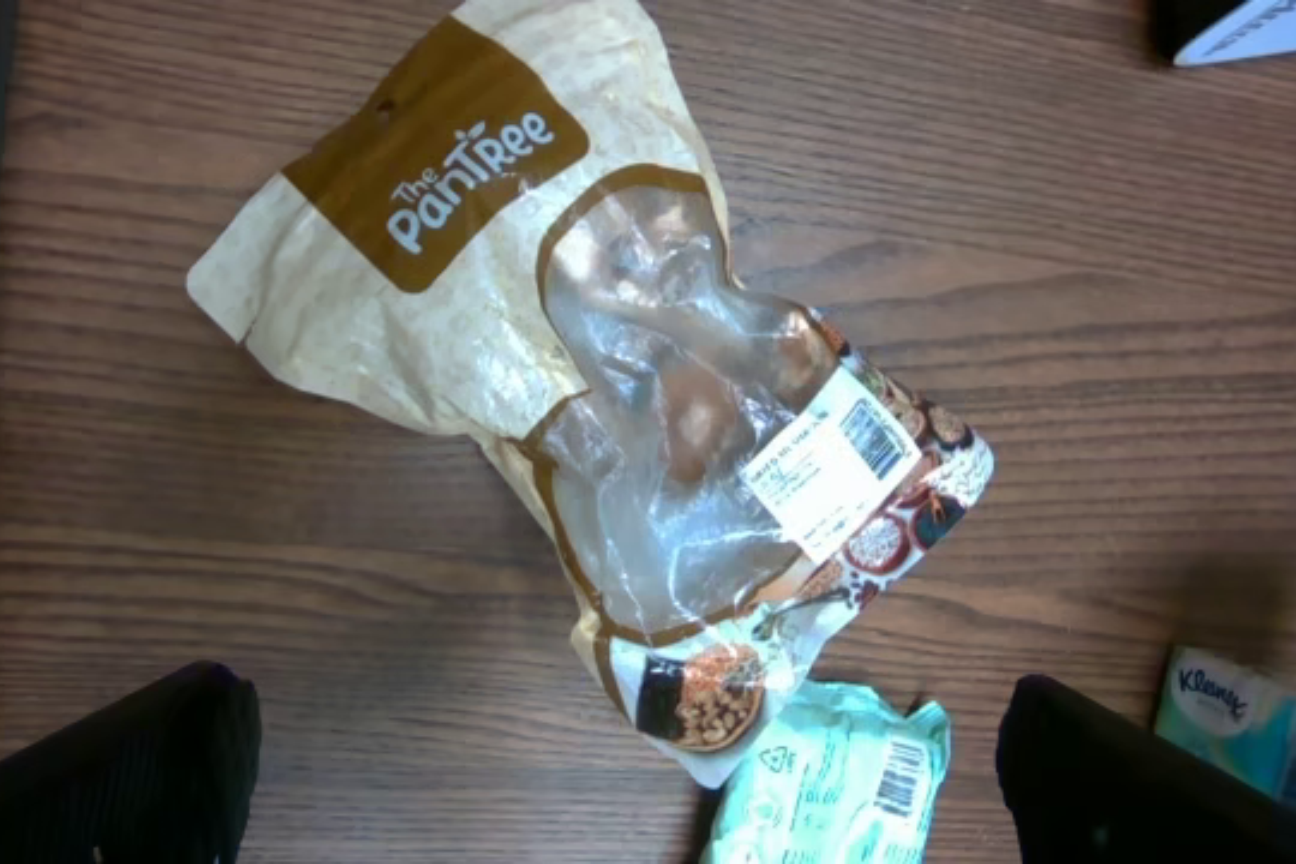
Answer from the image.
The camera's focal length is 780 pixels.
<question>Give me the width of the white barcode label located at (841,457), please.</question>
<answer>That'd be about 4.7 cm.</answer>
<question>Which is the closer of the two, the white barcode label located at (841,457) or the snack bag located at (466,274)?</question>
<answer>Closer: the snack bag</answer>
